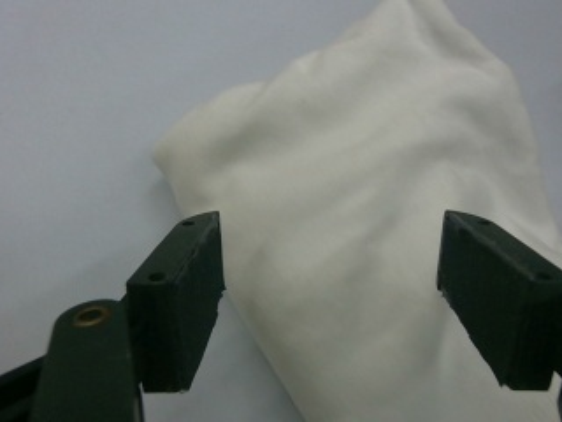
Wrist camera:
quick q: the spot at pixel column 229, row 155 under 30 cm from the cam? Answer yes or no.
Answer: Yes.
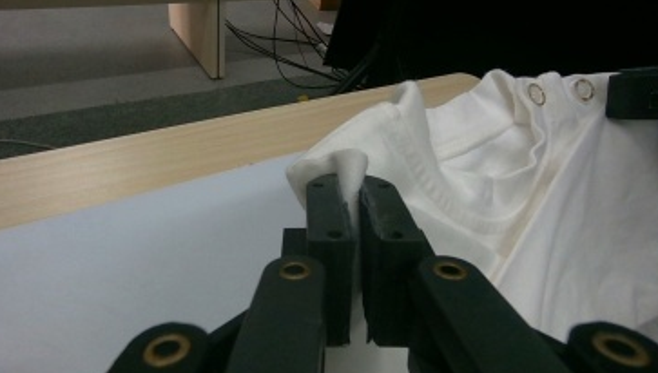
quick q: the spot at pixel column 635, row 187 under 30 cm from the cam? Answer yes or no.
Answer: Yes.
